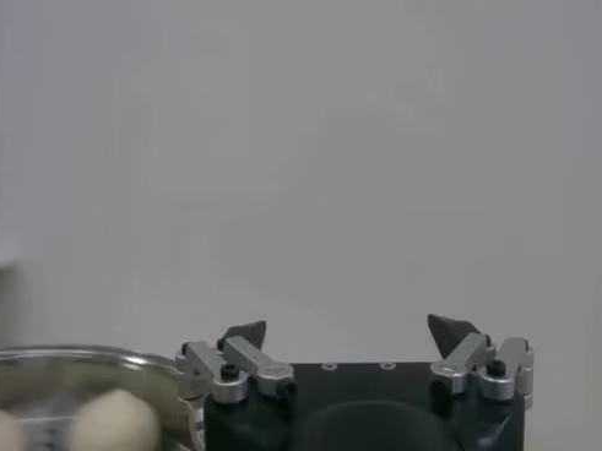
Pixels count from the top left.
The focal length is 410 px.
[INFO] camera-to-surface at x=172, y=316 distance: 73 centimeters.
[INFO] camera-to-surface at x=318, y=25 distance: 63 centimeters.
[INFO] camera-to-surface at x=278, y=59 distance: 69 centimeters.
[INFO] camera-to-surface at x=265, y=153 distance: 69 centimeters.
[INFO] camera-to-surface at x=320, y=215 distance: 60 centimeters.
[INFO] camera-to-surface at x=88, y=197 distance: 84 centimeters.
[INFO] measured depth of the surface at x=190, y=159: 76 centimeters.
[INFO] d(the surface at x=265, y=153, the surface at x=190, y=159): 16 centimeters.
